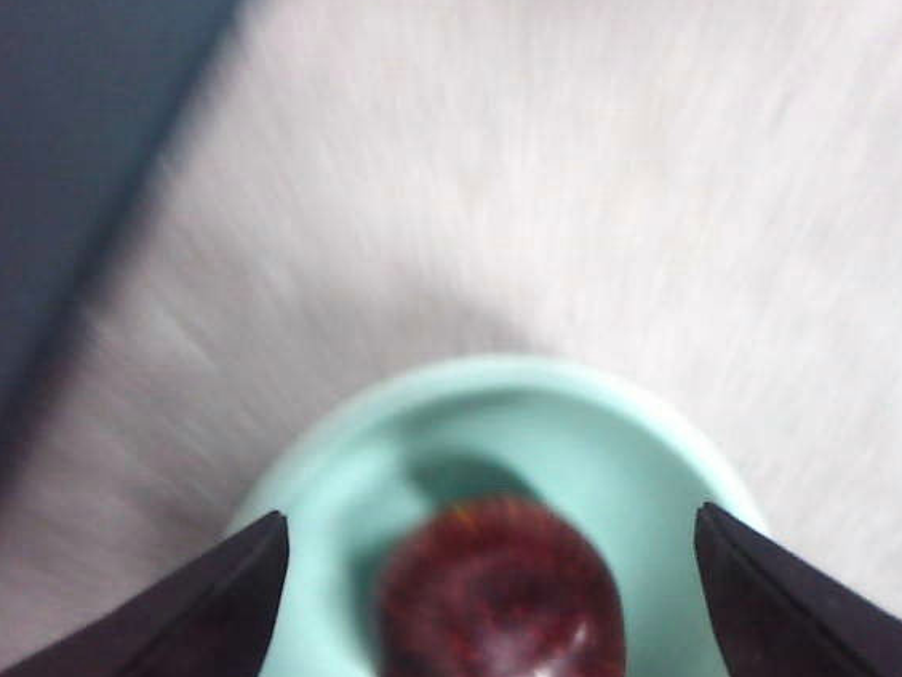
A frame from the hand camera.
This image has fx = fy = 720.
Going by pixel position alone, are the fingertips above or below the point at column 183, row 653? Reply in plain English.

In the image, the fingertips are above the point at column 183, row 653.

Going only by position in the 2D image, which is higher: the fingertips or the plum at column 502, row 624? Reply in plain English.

In the 2D image, the fingertips appear higher than the plum at column 502, row 624.

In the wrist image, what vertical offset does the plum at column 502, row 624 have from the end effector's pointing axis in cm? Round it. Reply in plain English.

You need 3 cm down.

